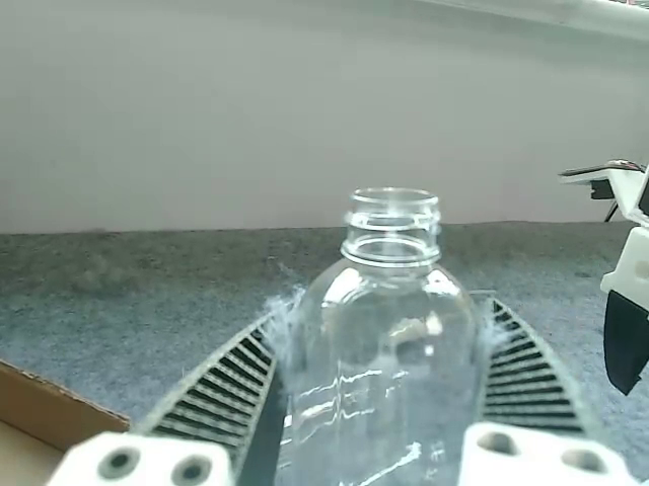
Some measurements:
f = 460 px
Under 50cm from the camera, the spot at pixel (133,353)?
Yes.
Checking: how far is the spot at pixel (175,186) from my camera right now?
Maybe 44.0cm.
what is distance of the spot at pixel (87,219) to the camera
I'd say 43.0cm.
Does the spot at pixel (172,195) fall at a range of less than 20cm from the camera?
No.
